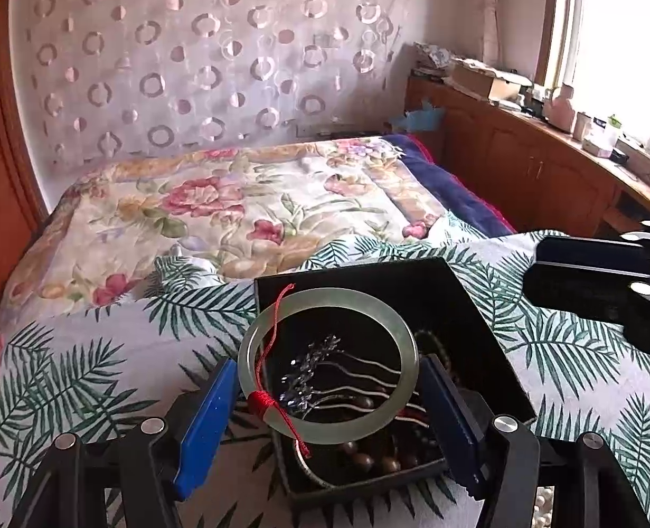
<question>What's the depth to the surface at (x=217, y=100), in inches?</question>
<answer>Around 64.6 in.</answer>
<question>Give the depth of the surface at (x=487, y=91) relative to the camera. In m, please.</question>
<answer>Around 1.342 m.</answer>
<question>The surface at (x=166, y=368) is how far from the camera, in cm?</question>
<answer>Around 20.1 cm.</answer>
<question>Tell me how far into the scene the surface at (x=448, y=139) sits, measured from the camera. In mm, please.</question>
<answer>Around 1693 mm.</answer>
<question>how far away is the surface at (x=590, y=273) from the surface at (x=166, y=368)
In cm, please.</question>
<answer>Around 24.6 cm.</answer>
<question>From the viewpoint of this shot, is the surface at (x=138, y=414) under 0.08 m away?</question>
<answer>No.</answer>
